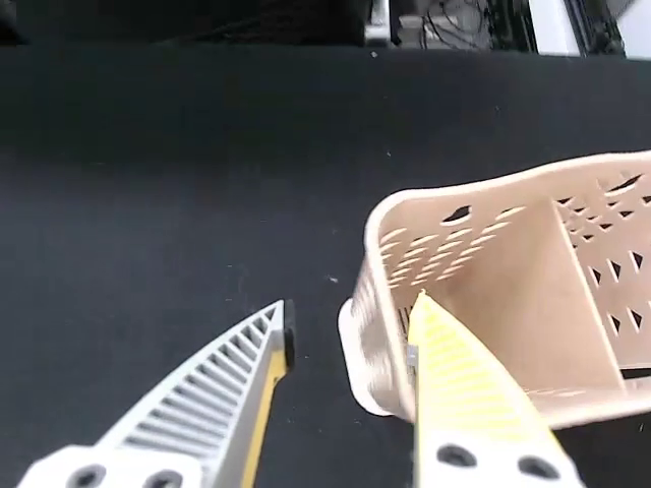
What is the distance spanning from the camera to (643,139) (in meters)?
0.327

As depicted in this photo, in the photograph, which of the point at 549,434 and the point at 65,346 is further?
the point at 65,346

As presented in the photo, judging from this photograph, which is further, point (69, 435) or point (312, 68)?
point (312, 68)

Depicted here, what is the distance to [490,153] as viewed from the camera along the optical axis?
0.321 meters

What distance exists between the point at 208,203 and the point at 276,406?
0.441 ft

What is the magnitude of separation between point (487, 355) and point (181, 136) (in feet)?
0.890

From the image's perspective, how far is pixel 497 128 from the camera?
327mm

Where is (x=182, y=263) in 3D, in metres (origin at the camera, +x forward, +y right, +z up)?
(0.292, -0.083, -0.016)

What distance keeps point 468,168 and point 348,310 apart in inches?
5.10

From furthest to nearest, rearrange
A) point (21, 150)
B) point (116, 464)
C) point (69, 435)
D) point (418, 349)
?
point (21, 150), point (69, 435), point (418, 349), point (116, 464)

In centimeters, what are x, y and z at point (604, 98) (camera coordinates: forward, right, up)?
(33.7, 21.1, 10.2)

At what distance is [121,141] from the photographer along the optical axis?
318 mm

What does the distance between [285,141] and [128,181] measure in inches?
4.25

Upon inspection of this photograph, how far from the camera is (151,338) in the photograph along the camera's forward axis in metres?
0.278

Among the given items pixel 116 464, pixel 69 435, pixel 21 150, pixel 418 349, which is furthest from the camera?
pixel 21 150

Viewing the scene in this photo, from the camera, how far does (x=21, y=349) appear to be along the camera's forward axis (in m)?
0.275

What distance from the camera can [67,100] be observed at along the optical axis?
327 mm

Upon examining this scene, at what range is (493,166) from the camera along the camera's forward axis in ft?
1.044

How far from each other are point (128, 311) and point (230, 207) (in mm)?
89

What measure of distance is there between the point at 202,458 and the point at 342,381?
8.02 inches

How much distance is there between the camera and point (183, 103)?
32.8cm

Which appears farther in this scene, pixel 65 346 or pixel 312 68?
pixel 312 68

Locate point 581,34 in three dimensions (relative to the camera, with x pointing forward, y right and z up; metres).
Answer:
(1.031, 0.594, 0.454)
